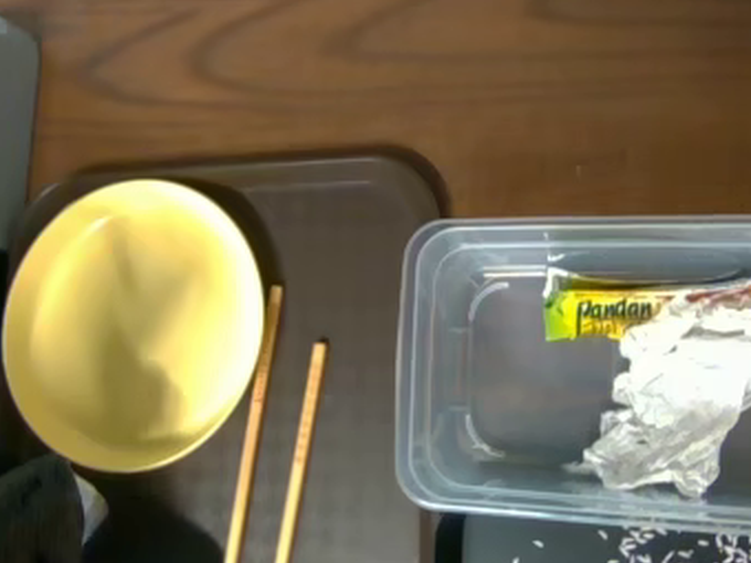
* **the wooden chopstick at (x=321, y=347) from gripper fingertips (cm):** 35.9
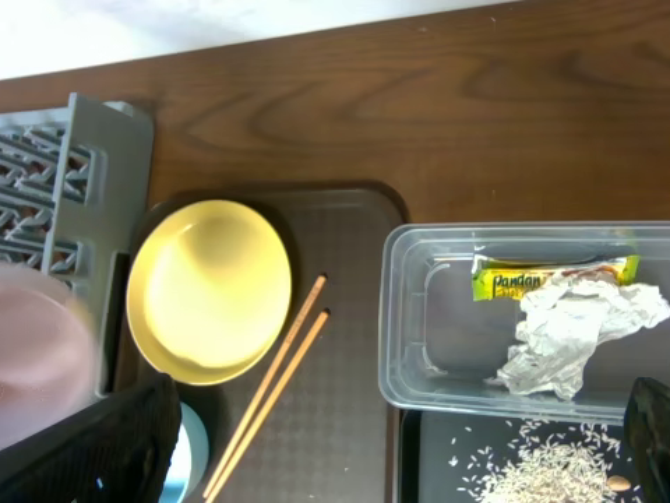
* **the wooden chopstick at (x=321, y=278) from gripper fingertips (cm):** 36.5
